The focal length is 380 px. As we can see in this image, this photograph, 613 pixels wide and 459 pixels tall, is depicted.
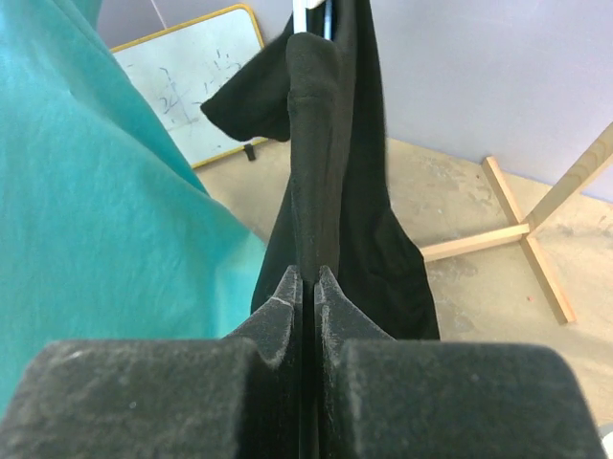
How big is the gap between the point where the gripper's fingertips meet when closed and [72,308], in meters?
0.219

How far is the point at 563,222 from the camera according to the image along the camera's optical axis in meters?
0.568

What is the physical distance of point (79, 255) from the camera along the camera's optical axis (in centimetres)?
28.4

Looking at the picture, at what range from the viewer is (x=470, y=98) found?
1.749 feet

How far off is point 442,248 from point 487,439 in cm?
52.9

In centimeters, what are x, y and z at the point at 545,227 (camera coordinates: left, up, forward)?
(-35.4, 1.1, 56.7)

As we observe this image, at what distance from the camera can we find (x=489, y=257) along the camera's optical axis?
557mm

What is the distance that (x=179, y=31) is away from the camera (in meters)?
0.565

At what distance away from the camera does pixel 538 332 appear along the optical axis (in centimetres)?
50.6

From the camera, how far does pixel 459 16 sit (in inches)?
17.53

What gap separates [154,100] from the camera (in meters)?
0.601

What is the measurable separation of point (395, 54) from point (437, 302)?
359 mm

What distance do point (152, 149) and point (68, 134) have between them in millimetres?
127

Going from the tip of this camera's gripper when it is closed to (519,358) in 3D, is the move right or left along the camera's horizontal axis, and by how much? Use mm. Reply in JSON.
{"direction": "right", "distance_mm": 20}

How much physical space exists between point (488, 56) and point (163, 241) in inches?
17.68

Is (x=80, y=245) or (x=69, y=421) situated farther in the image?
(x=80, y=245)

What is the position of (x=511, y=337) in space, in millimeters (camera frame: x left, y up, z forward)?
(-271, -140, 507)

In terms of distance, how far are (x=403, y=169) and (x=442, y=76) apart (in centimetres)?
16.3

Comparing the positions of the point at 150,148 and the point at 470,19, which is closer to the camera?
the point at 150,148

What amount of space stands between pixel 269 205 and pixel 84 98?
35.5cm

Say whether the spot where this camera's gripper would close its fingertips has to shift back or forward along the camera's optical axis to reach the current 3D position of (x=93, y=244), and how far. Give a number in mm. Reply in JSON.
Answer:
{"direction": "forward", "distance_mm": 151}

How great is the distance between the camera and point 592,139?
19.58 inches

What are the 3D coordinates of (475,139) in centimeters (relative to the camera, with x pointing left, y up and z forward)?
(-25.7, 15.1, 59.0)

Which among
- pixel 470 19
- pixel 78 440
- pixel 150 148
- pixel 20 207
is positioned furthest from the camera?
pixel 470 19

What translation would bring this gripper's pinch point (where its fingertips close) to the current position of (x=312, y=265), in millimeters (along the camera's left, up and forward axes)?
(-1, 5, -16)

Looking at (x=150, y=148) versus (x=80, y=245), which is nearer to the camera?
(x=80, y=245)

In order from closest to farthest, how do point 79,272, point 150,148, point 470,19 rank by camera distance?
1. point 79,272
2. point 150,148
3. point 470,19
